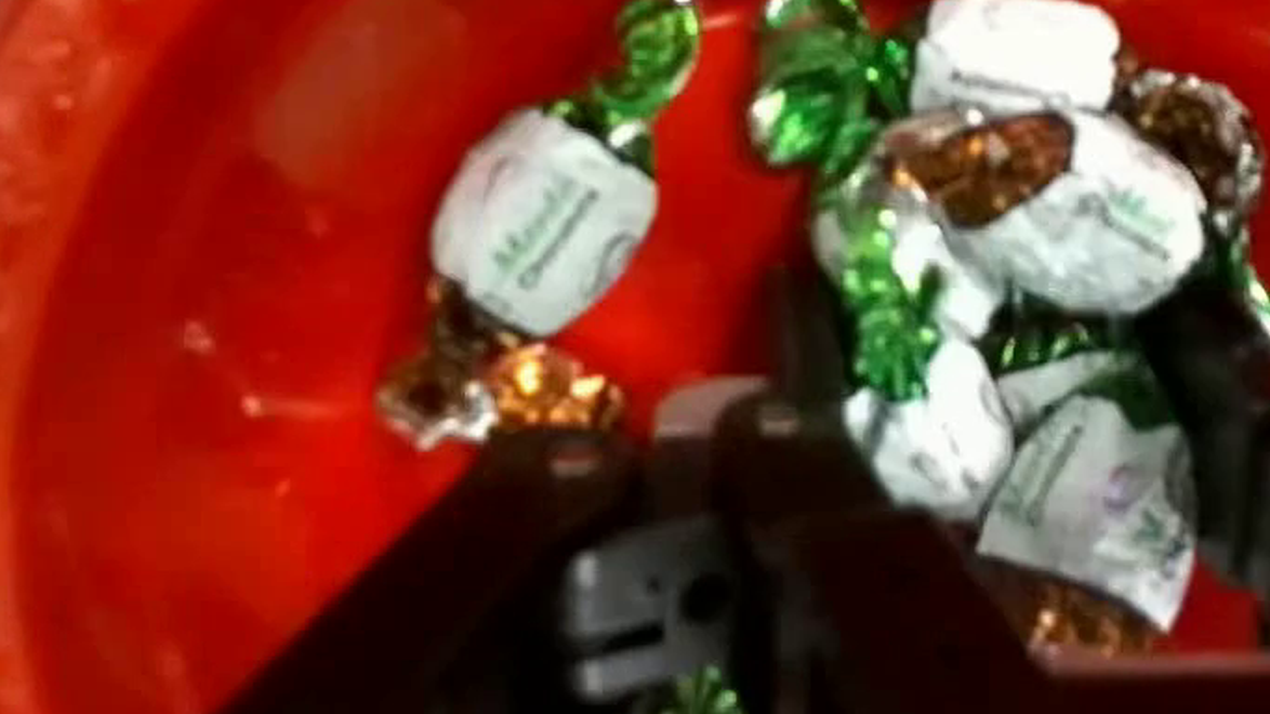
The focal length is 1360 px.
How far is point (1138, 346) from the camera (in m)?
0.164
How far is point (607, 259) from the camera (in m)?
0.148
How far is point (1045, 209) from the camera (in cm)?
14.2
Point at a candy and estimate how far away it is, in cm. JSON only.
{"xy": [1088, 517], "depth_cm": 14.5}
